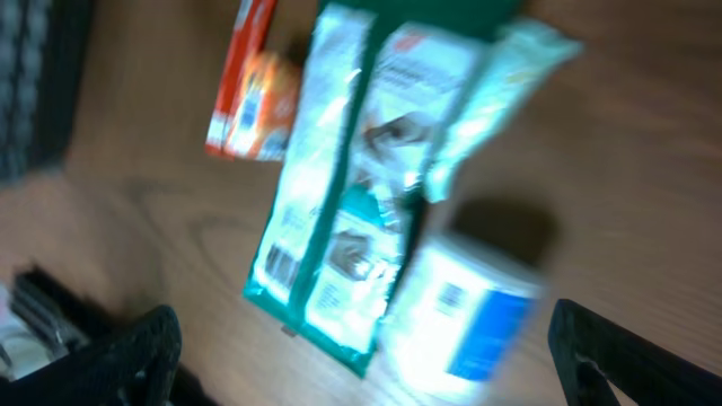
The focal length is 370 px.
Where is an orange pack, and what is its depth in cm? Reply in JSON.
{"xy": [266, 97], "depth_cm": 26.8}
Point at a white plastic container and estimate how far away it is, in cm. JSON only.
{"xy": [469, 292], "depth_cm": 20.1}
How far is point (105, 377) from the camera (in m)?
0.069
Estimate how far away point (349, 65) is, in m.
0.260
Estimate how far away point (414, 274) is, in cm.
22.9
